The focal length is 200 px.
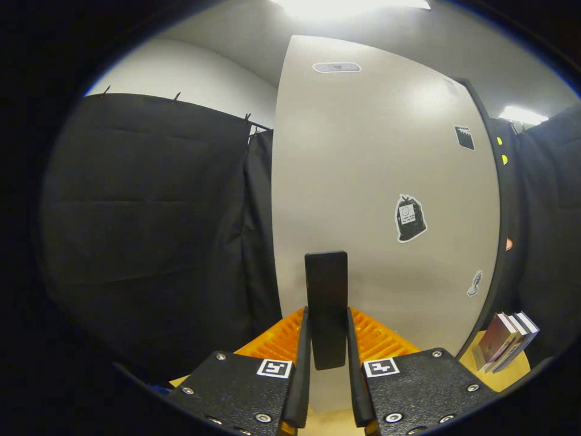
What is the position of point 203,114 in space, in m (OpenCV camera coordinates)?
(-0.575, -0.716, 0.978)

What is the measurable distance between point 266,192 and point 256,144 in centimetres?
48.2

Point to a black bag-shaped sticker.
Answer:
(410,218)

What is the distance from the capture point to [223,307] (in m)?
0.963

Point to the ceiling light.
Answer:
(351, 5)

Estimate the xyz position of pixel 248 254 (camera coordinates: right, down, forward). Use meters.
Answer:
(-0.257, 0.241, 1.153)

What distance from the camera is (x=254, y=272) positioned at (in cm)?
111.9

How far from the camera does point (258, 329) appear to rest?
1.093m

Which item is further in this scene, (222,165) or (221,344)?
(222,165)

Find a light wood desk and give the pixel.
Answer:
(512, 375)

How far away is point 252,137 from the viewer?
55.62 inches

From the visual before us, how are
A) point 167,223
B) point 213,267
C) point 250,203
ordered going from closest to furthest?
1. point 167,223
2. point 213,267
3. point 250,203

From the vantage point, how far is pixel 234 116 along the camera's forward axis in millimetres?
1229

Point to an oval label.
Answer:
(336, 67)

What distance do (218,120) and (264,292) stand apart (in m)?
1.269

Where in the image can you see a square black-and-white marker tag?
(275,367)

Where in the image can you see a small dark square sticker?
[465, 137]

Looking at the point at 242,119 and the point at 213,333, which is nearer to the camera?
the point at 213,333

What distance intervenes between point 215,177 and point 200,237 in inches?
15.90

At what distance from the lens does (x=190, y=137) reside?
36.23 inches

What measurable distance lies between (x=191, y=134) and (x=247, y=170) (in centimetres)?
50.3

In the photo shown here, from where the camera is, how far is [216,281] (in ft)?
3.200

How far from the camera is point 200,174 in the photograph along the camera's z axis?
3.267ft
